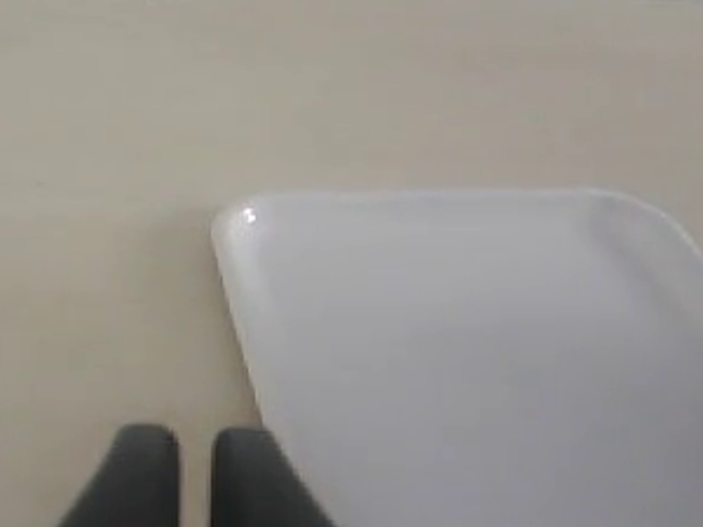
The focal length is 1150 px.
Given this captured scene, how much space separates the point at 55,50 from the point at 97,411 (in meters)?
0.26

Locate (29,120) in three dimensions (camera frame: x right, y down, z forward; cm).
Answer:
(-13.9, -6.2, 48.6)

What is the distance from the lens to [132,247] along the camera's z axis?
42.1 cm

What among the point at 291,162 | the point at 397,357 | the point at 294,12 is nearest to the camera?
the point at 397,357

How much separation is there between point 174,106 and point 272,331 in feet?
0.54

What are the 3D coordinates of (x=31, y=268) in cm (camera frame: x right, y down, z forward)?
(-11.4, 0.2, 40.0)

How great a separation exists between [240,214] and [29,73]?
146mm

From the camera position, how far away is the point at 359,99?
55.1 cm

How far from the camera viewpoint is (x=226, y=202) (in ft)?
1.50

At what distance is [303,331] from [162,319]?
48mm

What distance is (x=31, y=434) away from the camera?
33.5cm

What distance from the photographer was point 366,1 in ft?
2.15

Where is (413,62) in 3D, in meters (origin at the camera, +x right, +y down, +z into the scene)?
(0.031, -0.103, 0.596)

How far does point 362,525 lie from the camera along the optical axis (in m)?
0.33

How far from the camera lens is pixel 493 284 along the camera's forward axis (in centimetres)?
43.8

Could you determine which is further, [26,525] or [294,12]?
[294,12]

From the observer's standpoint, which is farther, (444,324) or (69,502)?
(444,324)

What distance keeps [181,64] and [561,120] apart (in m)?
0.18

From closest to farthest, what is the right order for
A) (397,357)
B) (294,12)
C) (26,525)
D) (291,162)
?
(26,525)
(397,357)
(291,162)
(294,12)

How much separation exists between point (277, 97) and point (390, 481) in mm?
246

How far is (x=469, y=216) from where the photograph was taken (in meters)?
0.47

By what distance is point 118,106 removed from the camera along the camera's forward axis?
50.8 centimetres

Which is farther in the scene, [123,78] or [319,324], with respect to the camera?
[123,78]
